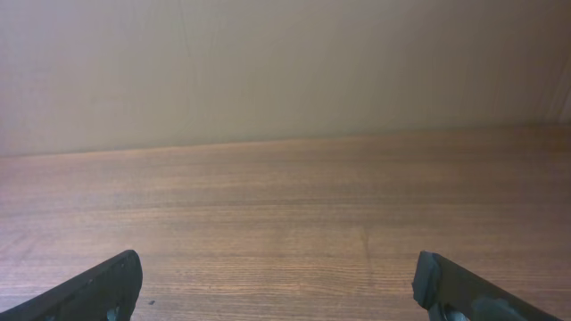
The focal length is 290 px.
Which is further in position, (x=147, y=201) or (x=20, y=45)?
(x=20, y=45)

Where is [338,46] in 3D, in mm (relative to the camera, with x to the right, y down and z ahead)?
(104, -210, 537)

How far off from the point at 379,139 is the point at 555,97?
1.117 ft

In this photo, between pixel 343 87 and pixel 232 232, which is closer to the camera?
pixel 232 232

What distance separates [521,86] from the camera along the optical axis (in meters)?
0.547

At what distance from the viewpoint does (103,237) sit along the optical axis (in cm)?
39.1

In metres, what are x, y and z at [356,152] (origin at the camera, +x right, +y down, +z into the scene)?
(0.138, -0.014, 0.543)

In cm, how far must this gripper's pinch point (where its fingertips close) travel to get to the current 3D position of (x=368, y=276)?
23.7

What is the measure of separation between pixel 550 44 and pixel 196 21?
25.12 inches

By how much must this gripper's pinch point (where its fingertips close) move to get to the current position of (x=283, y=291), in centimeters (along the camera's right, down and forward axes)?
(0.1, 9.8, 19.7)

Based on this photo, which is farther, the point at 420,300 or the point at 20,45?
the point at 20,45

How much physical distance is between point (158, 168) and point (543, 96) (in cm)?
75.8

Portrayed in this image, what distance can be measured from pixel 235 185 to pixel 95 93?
391 millimetres

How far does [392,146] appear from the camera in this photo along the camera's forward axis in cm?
54.8

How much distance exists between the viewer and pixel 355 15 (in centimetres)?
51.0

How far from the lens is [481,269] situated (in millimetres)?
290

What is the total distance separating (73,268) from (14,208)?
245 millimetres

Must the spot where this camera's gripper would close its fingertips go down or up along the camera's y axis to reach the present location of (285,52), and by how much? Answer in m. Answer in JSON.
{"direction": "up", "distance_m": 0.238}

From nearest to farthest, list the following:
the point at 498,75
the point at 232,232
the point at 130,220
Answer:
the point at 232,232
the point at 130,220
the point at 498,75

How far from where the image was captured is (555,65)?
1.727 ft

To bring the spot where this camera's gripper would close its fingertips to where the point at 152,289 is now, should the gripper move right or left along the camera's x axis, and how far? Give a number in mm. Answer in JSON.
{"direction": "left", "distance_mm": 140}

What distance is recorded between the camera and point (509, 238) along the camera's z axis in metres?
0.322

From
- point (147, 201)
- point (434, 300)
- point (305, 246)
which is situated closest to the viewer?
point (434, 300)

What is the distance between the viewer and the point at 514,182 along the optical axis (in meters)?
0.412

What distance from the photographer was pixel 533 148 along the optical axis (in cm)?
49.0

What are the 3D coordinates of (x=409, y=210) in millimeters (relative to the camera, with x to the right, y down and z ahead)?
(167, 68, 381)

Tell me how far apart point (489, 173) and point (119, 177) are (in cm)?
63.2
